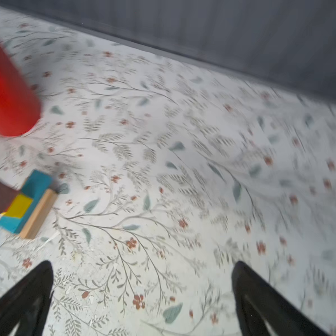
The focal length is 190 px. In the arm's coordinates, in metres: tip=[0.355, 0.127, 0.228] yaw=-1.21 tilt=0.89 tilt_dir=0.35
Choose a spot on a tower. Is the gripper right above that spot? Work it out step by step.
Tower: at (20, 203)
Spot straight below the gripper: (138, 261)
Gap right in the picture ≈ -0.165 m
Gap up in the picture ≈ 0.071 m
Picture right, in the arm's axes = (cos(yaw), sin(yaw)) = (cos(-1.21), sin(-1.21)) = (0.353, -0.936)
Picture up, in the arm's axes = (-sin(yaw), cos(yaw)) = (0.936, 0.353)
Move = gap right × picture right + gap up × picture up = -0.165 × (0.353, -0.936) + 0.071 × (0.936, 0.353) = (0.008, 0.180) m
Target = tip + move = (0.355, 0.127) + (0.008, 0.180) = (0.363, 0.307) m
Distance to move = √(0.008² + 0.180²) = 0.180 m
Lined up (within 0.02 m)? 0.180 ≥ 0.02, so no
